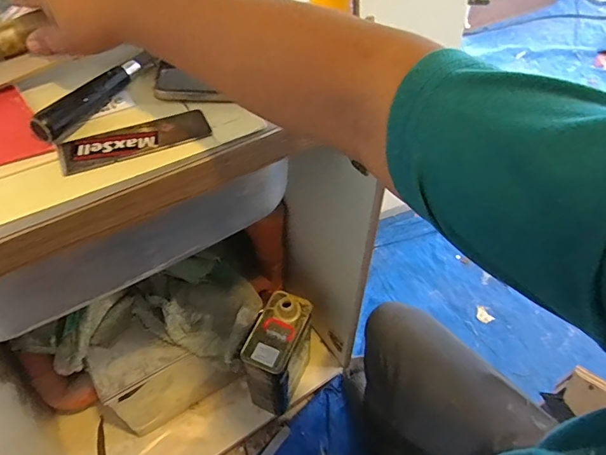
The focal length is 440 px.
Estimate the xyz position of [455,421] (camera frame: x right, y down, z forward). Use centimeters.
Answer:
(19.1, 24.3, 54.7)

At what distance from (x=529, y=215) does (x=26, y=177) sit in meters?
0.38

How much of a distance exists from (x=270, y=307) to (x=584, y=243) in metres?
0.74

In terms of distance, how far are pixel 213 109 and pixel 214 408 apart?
76.8 centimetres

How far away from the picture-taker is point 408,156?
0.808ft

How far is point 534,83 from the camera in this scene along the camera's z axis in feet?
0.74

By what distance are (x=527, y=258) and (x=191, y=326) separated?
0.72m

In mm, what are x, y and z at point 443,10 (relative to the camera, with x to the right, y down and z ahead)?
(369, -571, 1148)

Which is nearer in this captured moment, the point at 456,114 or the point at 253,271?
the point at 456,114

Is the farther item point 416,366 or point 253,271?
point 253,271

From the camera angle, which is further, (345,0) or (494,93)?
(345,0)

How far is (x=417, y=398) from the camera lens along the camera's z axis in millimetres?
590

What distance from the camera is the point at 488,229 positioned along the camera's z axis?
0.23 m

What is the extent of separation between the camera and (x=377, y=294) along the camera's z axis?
1.26 metres

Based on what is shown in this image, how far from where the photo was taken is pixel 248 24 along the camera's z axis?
284 mm

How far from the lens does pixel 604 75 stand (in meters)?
1.98

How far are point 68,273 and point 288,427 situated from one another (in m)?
0.78

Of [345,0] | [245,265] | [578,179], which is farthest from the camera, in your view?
[245,265]

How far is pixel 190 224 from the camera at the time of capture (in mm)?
474

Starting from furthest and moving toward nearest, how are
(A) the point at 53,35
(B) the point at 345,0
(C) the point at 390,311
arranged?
(C) the point at 390,311, (B) the point at 345,0, (A) the point at 53,35

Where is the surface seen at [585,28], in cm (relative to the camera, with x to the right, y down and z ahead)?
(141.5, -99.8, 218.5)

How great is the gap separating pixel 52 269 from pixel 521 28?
252.2 centimetres

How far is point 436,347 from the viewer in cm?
62.5
